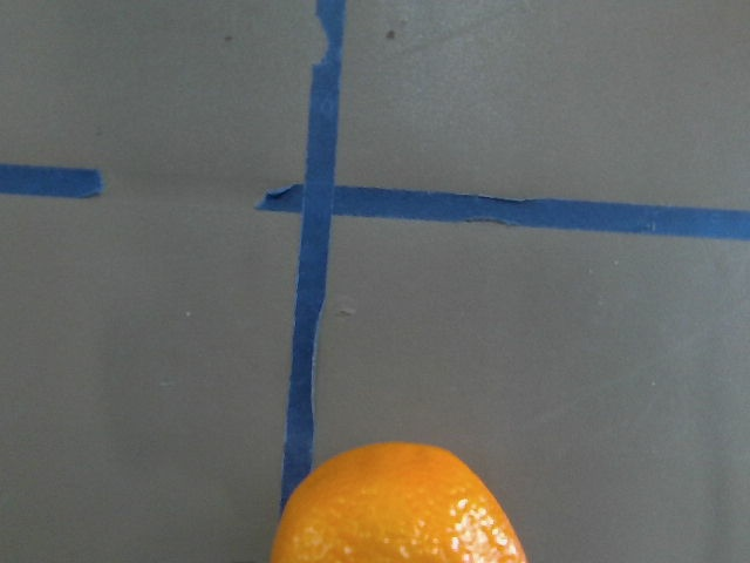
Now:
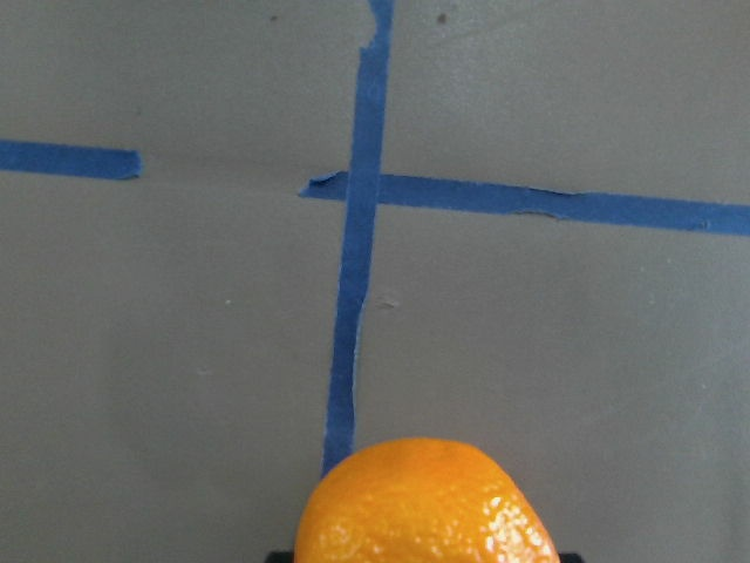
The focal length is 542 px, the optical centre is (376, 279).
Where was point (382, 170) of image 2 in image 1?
[336, 182]
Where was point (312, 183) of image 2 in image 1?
[268, 196]
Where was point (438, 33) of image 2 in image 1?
[388, 49]
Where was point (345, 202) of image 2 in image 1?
[300, 214]
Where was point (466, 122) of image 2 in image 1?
[417, 134]
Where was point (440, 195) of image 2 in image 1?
[392, 205]
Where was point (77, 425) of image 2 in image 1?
[46, 436]
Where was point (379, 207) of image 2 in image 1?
[333, 217]
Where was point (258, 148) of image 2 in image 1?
[215, 164]
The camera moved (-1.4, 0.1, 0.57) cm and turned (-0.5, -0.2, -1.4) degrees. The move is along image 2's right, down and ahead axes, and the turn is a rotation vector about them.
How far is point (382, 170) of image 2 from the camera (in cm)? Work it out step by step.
Same point in image 1: (336, 182)
Lens distortion: small
Corrected for the turn = (336, 182) rotated by (0.5, 0.2, 1.4) degrees = (340, 176)
Disparity in x = 340 - 382 = -42 px
Pixels from centre = 340 - 376 = -36 px
Depth = (focal length * move right - pixels from centre * move ahead) / disparity = (542 * (-1.4) - (-36) * 0.57) / (-42) = (-758.8 - (-20.52)) / (-42) = -738.28 / (-42) = 17.6 cm
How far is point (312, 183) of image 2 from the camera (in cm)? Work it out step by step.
Same point in image 1: (268, 196)
Lens distortion: small
Corrected for the turn = (268, 196) rotated by (0.5, 0.2, 1.4) degrees = (272, 189)
Disparity in x = 272 - 312 = -40 px
Pixels from centre = 272 - 376 = -104 px
Depth = (focal length * move right - pixels from centre * move ahead) / disparity = (542 * (-1.4) - (-104) * 0.57) / (-40) = (-758.8 - (-59.28)) / (-40) = -699.52 / (-40) = 17.5 cm
